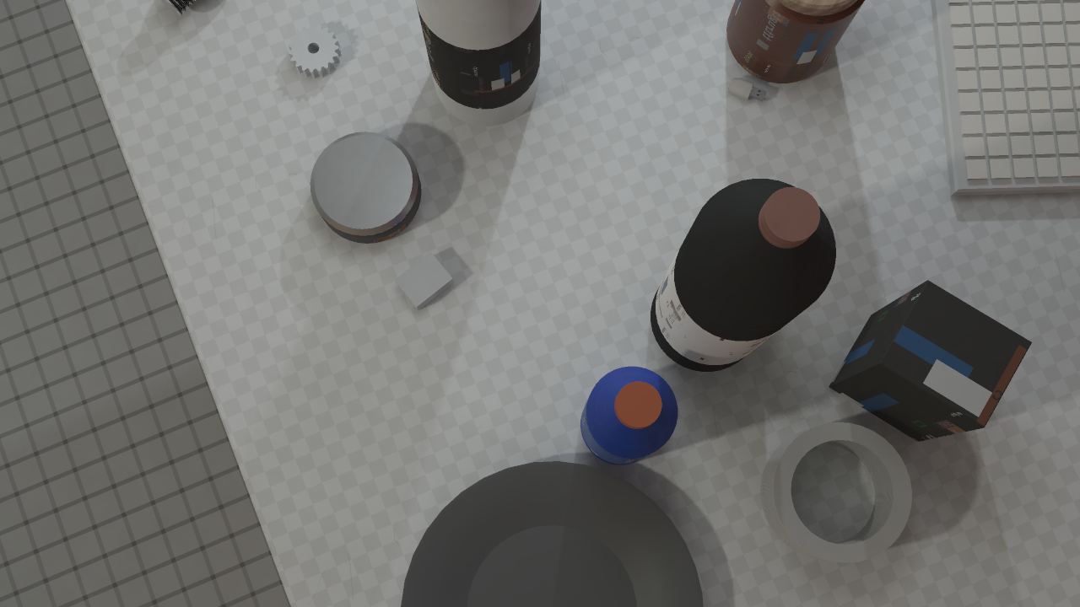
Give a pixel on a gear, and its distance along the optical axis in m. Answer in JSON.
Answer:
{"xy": [313, 43], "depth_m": 0.944}

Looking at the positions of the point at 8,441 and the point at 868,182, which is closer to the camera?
the point at 868,182

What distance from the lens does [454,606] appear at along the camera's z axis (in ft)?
2.839

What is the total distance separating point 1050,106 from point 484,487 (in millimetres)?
553

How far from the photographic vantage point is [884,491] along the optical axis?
866mm

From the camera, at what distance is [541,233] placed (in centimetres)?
92.8

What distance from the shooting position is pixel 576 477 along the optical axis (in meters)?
0.873

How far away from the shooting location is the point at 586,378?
2.973 feet

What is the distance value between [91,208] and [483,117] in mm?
1157

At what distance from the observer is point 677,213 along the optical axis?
932mm

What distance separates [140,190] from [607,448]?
442mm

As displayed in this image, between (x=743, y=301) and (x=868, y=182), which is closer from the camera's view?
(x=743, y=301)

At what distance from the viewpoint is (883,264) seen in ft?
3.035

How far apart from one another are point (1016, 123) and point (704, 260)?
1.329 feet

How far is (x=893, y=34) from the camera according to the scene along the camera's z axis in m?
0.963

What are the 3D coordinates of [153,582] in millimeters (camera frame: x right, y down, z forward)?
(-590, 426, 1749)

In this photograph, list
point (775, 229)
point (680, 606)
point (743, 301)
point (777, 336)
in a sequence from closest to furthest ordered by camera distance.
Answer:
1. point (775, 229)
2. point (743, 301)
3. point (680, 606)
4. point (777, 336)

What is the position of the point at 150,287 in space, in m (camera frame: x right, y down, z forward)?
(-0.623, -0.026, 1.835)

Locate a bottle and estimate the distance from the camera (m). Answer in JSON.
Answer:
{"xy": [742, 273], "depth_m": 0.654}
